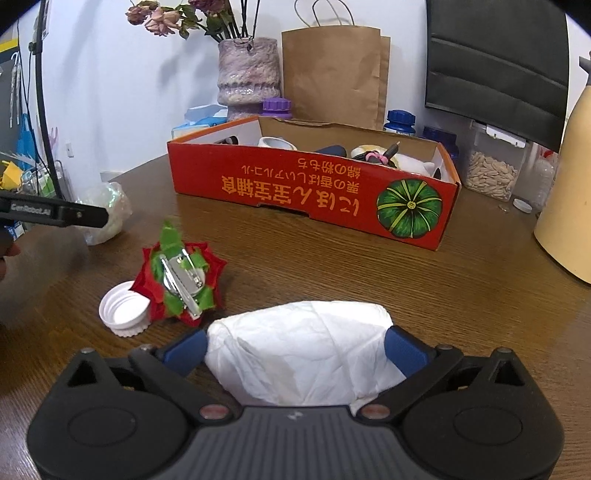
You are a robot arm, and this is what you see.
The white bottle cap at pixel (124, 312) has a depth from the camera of 15.0 centimetres.
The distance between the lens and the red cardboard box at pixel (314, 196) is 25.7 centimetres.
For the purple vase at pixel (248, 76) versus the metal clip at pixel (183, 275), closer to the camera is the metal clip.
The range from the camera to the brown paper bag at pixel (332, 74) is 40.8 centimetres.
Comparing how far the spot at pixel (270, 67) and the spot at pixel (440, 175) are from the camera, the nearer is the spot at pixel (440, 175).
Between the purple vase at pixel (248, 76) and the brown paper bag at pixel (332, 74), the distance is 16.1 centimetres.
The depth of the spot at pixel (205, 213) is 28.5 centimetres.
